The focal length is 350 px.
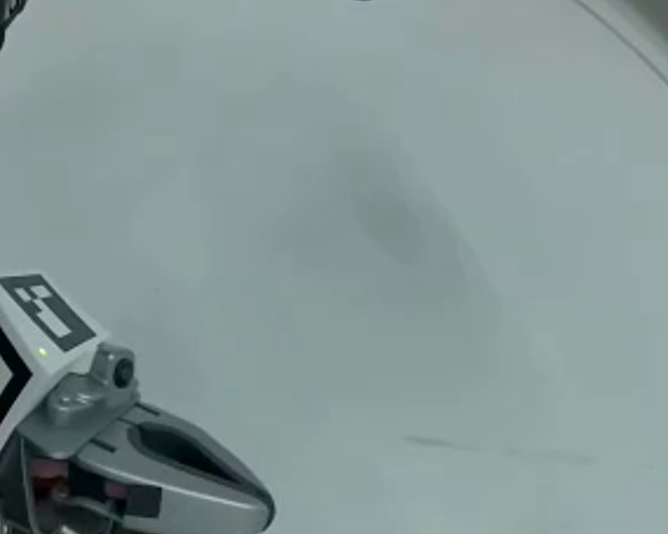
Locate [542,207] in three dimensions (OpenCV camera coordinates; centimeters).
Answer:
(31.3, -11.1, 50.7)

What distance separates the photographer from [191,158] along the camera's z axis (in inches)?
17.57

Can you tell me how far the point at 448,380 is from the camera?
0.397 meters

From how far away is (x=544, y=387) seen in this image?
0.413 meters

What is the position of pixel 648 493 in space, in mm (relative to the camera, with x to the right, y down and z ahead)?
(557, 378, 376)

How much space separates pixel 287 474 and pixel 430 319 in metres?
0.245

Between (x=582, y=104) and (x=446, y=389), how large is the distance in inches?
25.30

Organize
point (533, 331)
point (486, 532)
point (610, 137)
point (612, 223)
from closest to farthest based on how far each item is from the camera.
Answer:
1. point (486, 532)
2. point (533, 331)
3. point (612, 223)
4. point (610, 137)

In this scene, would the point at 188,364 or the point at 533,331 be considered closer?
the point at 188,364

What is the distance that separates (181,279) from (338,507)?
0.301 metres

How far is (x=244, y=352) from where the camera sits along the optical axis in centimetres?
38.0

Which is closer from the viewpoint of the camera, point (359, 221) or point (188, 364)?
point (188, 364)

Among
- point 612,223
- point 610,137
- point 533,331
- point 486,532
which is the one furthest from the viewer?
point 610,137

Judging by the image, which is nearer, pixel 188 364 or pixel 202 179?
pixel 188 364

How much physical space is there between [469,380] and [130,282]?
40.9 centimetres

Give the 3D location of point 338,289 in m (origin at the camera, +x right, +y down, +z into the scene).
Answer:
(0.005, 0.025, 0.416)

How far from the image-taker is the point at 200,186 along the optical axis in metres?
0.436

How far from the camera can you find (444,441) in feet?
1.216

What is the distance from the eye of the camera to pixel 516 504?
0.350 meters

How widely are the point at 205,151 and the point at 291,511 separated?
1.389ft

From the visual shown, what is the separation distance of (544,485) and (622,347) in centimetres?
28.5

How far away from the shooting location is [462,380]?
40.0 cm

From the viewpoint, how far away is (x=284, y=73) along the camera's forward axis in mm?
503
